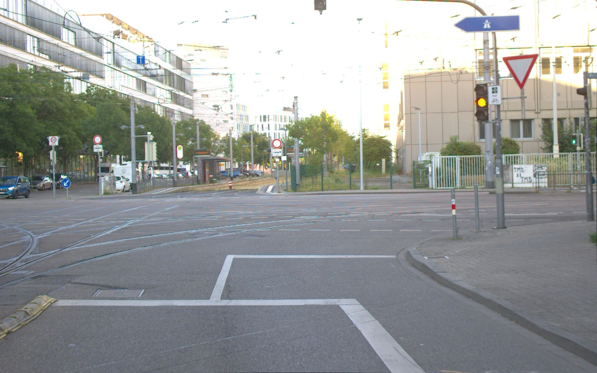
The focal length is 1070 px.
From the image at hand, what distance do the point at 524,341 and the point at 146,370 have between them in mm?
3470

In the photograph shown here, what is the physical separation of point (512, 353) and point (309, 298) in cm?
409

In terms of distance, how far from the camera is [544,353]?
904 centimetres

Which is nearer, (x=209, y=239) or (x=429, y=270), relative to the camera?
(x=429, y=270)

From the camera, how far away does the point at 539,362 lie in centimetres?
866

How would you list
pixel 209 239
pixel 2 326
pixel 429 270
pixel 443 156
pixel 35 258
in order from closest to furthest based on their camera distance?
pixel 2 326 → pixel 429 270 → pixel 35 258 → pixel 209 239 → pixel 443 156

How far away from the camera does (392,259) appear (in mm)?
18086

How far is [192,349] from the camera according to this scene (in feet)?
30.0

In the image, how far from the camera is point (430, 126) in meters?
79.7

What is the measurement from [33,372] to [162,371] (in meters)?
0.99

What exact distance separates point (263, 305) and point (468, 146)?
56333 mm

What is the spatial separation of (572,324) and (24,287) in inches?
292

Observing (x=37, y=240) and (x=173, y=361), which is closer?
(x=173, y=361)

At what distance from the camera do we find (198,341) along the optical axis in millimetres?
9747

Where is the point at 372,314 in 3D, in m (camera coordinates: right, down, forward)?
(0.82, 1.41, 11.49)

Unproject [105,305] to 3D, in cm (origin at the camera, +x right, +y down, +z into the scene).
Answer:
(-217, 139, 1212)

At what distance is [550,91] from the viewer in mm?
79099

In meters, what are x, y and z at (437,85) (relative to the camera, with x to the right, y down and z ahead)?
(10.55, -7.21, 79.70)

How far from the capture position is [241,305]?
480 inches

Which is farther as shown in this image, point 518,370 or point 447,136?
point 447,136

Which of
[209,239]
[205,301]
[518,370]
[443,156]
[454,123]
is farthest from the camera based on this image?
[454,123]

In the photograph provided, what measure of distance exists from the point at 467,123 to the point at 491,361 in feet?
236

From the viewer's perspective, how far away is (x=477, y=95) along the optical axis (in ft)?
261
